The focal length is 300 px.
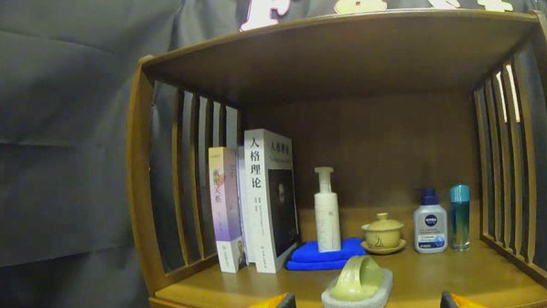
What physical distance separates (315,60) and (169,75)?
241 mm

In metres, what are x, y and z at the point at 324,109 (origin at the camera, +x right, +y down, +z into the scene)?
(0.110, -0.116, 0.663)

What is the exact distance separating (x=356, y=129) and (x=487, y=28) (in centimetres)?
38.8

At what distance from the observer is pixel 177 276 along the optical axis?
17.36 inches

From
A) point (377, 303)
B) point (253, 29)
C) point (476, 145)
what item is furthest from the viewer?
point (476, 145)

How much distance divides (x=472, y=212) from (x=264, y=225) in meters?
0.425

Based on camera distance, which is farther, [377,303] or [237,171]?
[237,171]

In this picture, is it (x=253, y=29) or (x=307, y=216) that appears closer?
(x=253, y=29)

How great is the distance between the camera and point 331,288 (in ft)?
1.081

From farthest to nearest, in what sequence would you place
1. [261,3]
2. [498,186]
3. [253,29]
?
1. [261,3]
2. [498,186]
3. [253,29]

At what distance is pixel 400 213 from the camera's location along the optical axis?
1.883 feet

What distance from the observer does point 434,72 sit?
44.9 centimetres

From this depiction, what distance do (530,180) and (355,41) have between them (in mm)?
319

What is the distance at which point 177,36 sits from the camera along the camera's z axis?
4.241ft

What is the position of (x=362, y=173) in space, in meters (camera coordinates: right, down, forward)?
(0.188, 0.046, 0.615)

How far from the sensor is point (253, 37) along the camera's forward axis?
1.189ft

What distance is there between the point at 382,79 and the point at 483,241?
0.427 meters

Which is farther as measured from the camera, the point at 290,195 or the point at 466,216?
the point at 290,195

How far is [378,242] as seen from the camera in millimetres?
499

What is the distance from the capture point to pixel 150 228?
40.2 centimetres

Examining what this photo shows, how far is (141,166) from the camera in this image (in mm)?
402

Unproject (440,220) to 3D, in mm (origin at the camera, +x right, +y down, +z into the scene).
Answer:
(291, 136, 459)

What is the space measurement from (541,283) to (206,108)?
653 mm
